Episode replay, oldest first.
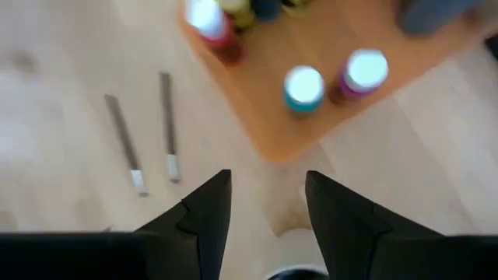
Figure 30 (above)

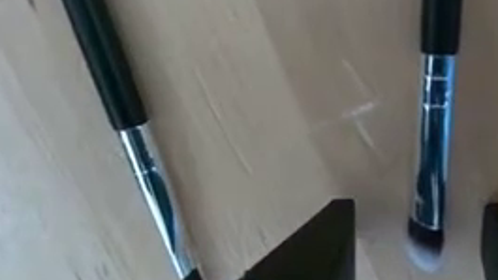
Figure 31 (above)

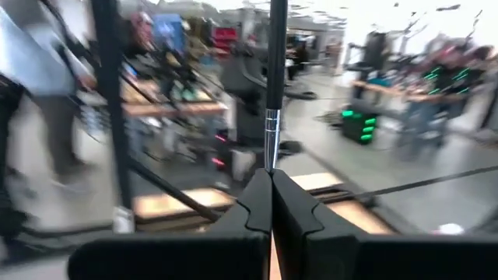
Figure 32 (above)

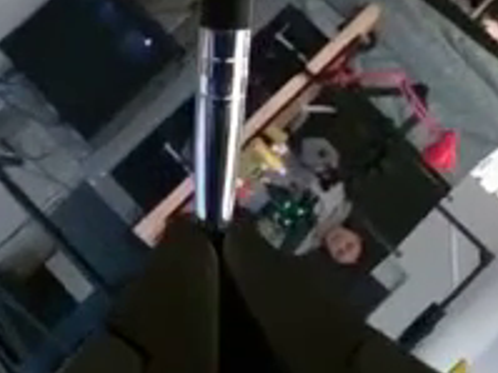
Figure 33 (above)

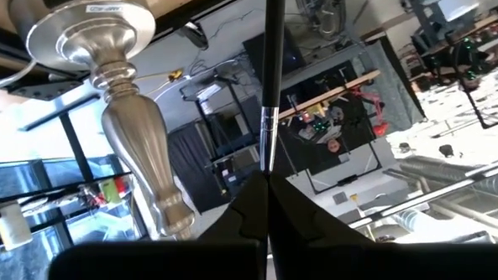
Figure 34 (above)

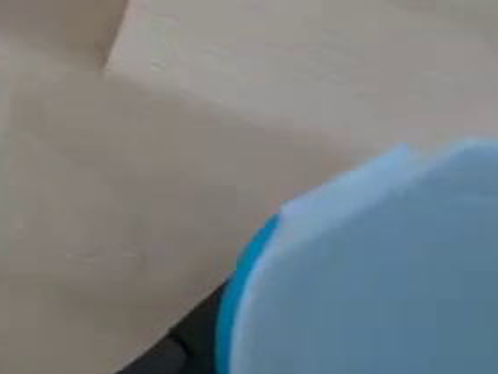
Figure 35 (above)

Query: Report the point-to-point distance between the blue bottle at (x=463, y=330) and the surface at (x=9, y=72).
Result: ~11.3 centimeters
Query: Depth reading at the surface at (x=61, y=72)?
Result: ~13.1 centimeters
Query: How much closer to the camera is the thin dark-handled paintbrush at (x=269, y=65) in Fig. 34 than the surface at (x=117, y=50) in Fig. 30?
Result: 23.3 centimeters
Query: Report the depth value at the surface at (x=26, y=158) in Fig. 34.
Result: ~305.6 centimeters
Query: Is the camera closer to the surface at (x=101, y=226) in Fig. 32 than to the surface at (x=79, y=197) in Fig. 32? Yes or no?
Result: yes
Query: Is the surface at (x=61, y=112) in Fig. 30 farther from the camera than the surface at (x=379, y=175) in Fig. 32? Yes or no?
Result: no
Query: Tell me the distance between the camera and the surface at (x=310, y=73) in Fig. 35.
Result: ~14.2 centimeters
